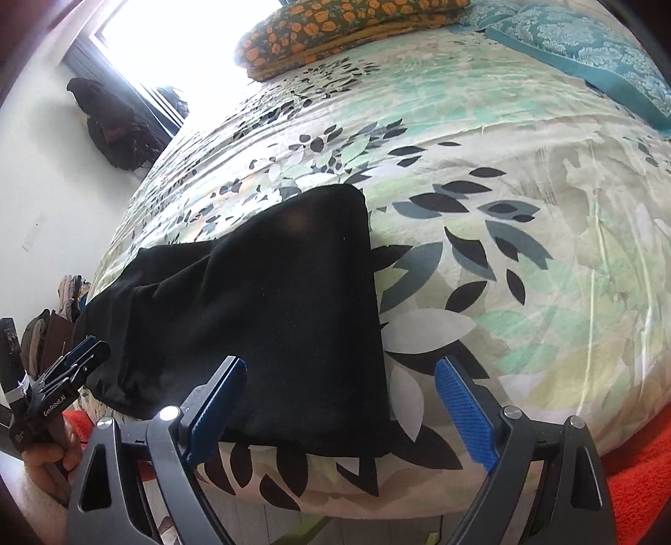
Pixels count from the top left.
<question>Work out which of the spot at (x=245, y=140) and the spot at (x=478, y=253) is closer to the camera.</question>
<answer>The spot at (x=478, y=253)</answer>
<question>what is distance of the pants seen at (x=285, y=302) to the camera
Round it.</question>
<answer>About 16 cm</answer>
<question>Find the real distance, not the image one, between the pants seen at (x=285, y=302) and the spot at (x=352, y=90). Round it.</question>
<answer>About 48 cm</answer>
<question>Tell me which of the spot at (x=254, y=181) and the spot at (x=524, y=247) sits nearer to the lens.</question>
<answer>The spot at (x=524, y=247)</answer>
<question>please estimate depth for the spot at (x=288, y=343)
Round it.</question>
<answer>About 15 cm</answer>
